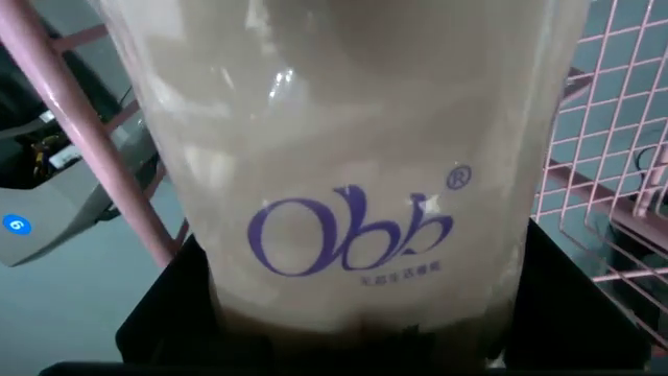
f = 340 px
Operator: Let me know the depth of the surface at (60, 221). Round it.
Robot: approx. 69 centimeters
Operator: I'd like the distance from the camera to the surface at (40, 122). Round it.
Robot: approx. 60 centimeters
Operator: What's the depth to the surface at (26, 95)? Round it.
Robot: approx. 58 centimeters
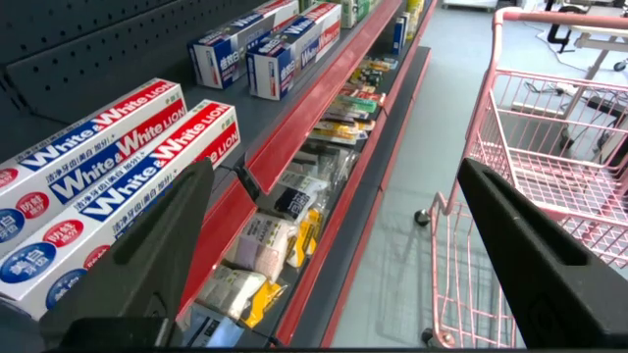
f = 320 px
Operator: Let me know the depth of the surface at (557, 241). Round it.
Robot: approx. 8 centimeters
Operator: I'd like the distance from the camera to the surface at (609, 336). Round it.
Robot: approx. 6 centimeters
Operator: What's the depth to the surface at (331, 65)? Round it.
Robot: approx. 48 centimeters
